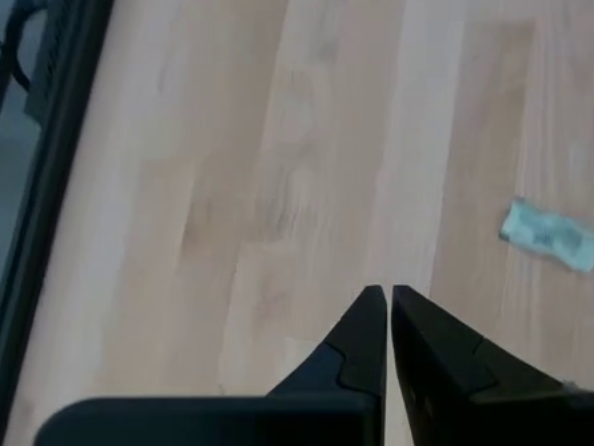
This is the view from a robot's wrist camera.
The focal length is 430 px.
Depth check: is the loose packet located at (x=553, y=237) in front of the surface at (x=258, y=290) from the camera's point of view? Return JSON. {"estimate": true}
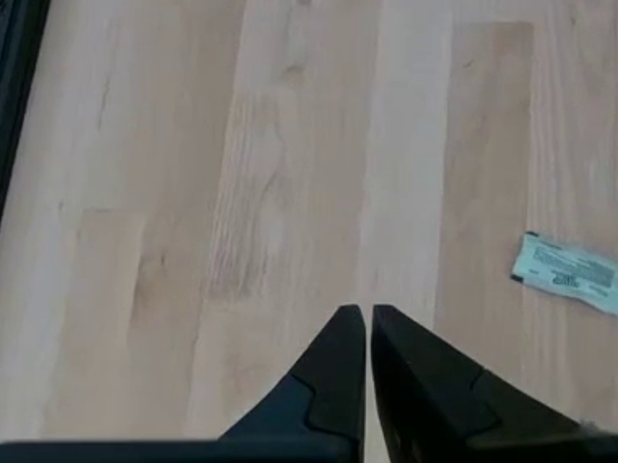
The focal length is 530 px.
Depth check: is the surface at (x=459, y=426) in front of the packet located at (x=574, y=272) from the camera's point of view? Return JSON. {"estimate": true}
